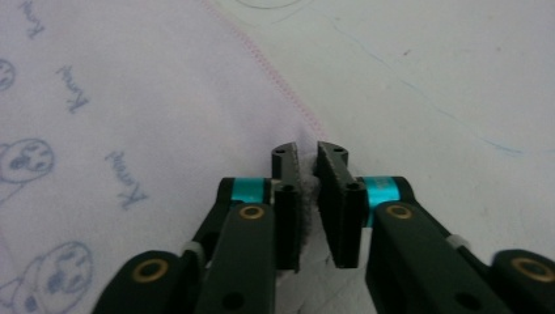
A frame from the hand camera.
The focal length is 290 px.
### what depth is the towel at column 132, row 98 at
About 12.0 cm

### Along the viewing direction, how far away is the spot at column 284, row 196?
About 7.5 cm

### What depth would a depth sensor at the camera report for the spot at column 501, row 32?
About 13.0 cm

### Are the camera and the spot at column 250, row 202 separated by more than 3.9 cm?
Yes

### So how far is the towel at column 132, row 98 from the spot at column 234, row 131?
About 4.9 cm

